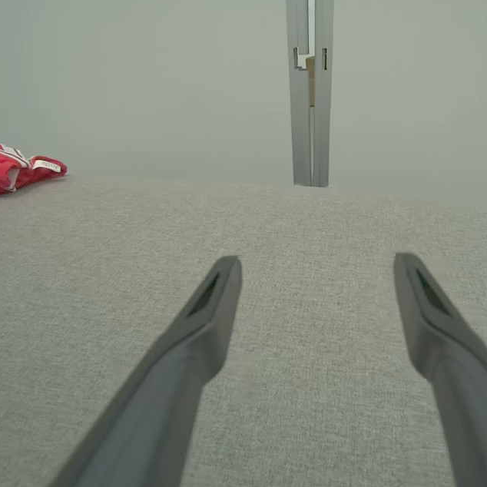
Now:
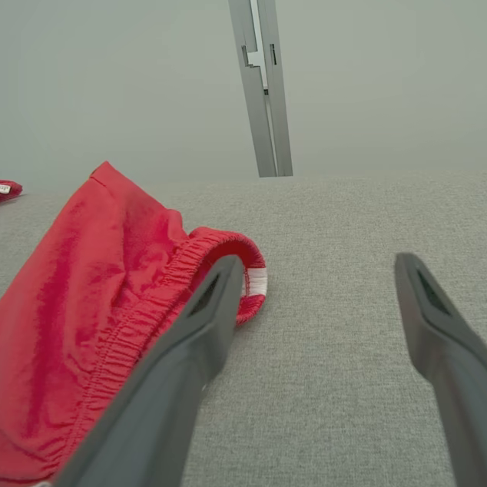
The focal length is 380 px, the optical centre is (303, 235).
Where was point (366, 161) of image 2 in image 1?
[406, 178]
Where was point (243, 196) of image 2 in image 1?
[284, 206]
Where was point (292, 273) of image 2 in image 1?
[337, 301]
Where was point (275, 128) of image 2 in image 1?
[316, 135]
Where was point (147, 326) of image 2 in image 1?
hidden
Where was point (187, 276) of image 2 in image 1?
hidden
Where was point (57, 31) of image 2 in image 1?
[109, 14]
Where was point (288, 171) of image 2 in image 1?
[325, 185]
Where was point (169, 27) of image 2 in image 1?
[222, 21]
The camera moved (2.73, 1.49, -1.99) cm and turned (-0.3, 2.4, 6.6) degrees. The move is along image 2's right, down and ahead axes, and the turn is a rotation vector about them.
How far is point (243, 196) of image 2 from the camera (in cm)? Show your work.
Match in image 1: (284, 206)
Lens distortion: small
Without the rotation = (284, 206) rotated by (0.3, -2.4, -6.6) degrees = (265, 207)
Disparity in x = 265 - 243 = 22 px
Pixels from centre = 265 - 303 = -38 px
Depth = (focal length * move right - pixels from centre * move ahead) / disparity = (380 * 2.73 - (-38) * (-1.99)) / 22 = (1037.4 - 75.62) / 22 = 961.78 / 22 = 43.7 cm
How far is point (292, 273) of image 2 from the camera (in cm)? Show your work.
Match in image 1: (337, 301)
Lens distortion: small
Without the rotation = (337, 301) rotated by (0.3, -2.4, -6.6) degrees = (328, 295)
Disparity in x = 328 - 292 = 36 px
Pixels from centre = 328 - 303 = 25 px
Depth = (focal length * move right - pixels from centre * move ahead) / disparity = (380 * 2.73 - 25 * (-1.99)) / 36 = (1037.4 - (-49.75)) / 36 = 1087.15 / 36 = 30.2 cm
